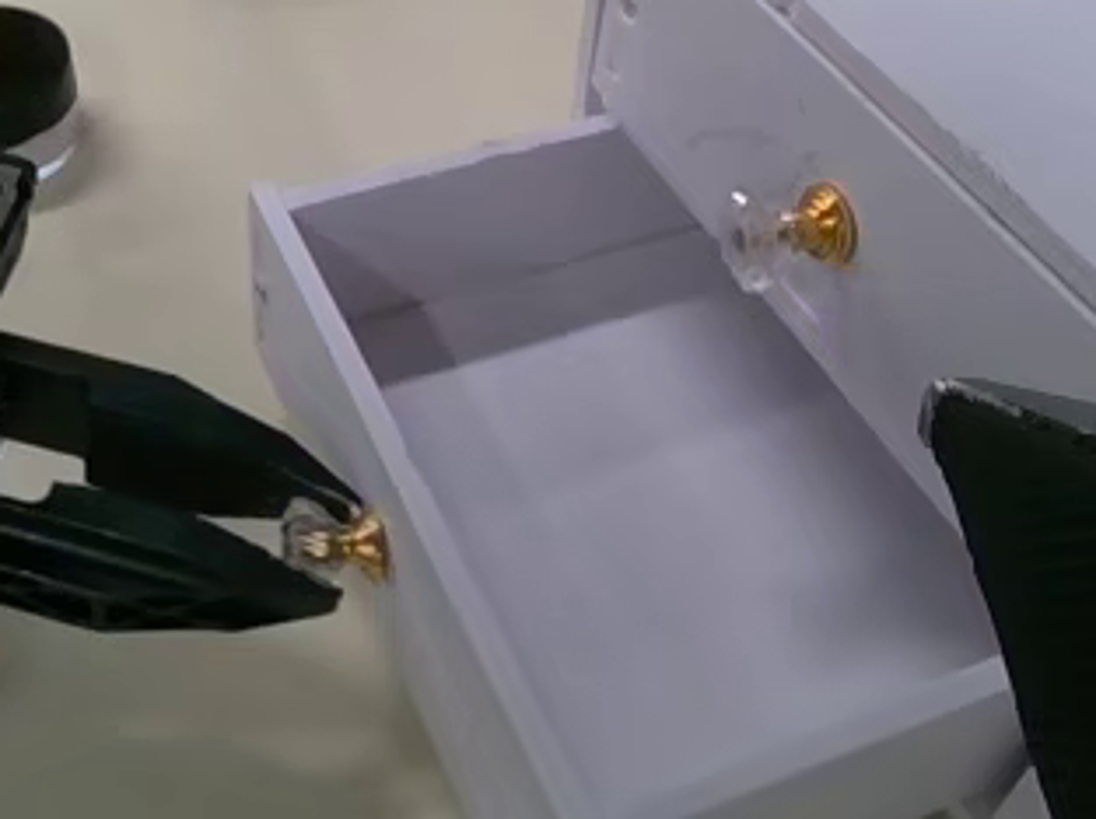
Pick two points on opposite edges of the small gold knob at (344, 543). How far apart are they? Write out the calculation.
True size ≈ 1.9 cm
Opposite edges: (286, 538), (387, 548)
Apparent size = √((387 - 286)² + (548 - 538)²) = 101 px
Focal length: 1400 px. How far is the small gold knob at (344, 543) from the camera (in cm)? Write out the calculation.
Distance from the camera = focal length × true size / apparent size = 1400 × 1.9 / 101 = 26.3 cm
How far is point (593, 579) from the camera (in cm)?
29.0
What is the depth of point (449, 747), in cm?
25.3
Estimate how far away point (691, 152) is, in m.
0.274
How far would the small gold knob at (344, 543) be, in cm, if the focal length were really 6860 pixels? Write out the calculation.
Distance from the camera = focal length × true size / apparent size = 6860 × 1.9 / 101 = 129.0 cm
